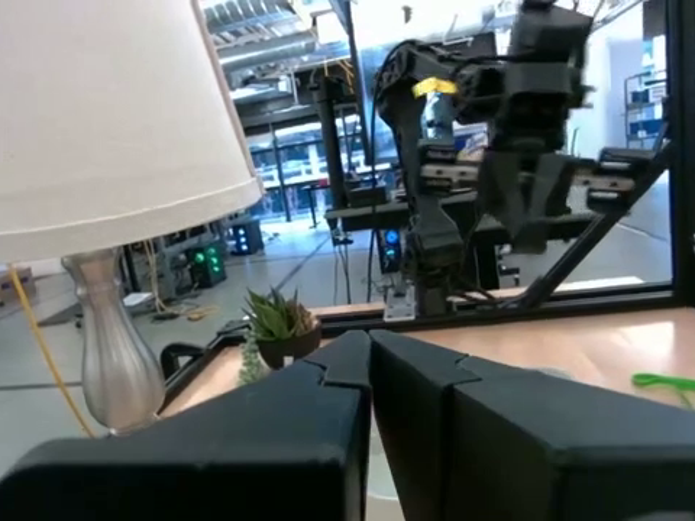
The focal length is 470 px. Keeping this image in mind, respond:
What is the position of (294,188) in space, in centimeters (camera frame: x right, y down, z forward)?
(-53.4, -71.3, 468.0)

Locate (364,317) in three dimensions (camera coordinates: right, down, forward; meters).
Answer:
(0.027, 0.099, 0.811)

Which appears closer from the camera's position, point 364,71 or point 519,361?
point 519,361

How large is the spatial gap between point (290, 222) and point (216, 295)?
1096 millimetres

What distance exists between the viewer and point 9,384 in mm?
3036

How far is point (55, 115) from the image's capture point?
0.226m

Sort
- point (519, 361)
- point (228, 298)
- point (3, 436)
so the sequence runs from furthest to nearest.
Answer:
1. point (228, 298)
2. point (3, 436)
3. point (519, 361)

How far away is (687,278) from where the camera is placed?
0.683 meters

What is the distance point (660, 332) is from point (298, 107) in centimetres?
441.4

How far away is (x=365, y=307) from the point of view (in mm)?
866

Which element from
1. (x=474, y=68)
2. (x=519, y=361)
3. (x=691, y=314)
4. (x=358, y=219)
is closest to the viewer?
(x=474, y=68)

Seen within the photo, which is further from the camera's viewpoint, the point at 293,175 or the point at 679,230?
the point at 293,175

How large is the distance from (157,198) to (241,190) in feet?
0.225

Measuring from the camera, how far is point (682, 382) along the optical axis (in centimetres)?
49.1

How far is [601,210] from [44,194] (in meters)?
0.428

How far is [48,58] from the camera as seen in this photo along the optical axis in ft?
0.736

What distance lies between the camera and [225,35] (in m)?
4.694

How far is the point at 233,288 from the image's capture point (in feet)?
13.765

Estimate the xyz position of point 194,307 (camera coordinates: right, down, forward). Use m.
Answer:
(-1.303, 0.402, 3.918)

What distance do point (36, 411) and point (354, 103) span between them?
2.543 m

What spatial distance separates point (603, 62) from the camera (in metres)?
3.978

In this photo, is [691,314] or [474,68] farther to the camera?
[691,314]

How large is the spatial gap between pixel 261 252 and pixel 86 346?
452.3 centimetres
